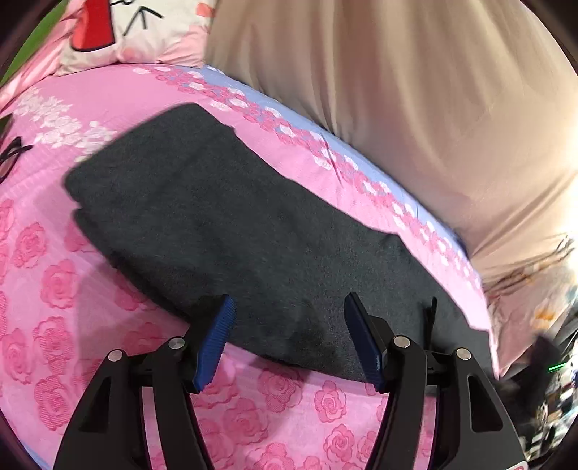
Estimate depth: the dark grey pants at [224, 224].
150 mm

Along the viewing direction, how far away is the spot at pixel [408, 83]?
303 mm

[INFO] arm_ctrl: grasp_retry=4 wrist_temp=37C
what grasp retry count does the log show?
4

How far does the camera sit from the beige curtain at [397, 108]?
355 mm

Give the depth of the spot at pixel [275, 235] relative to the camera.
177 mm

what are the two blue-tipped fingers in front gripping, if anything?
nothing

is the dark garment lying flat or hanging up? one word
flat

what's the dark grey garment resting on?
pink rose-print bedspread

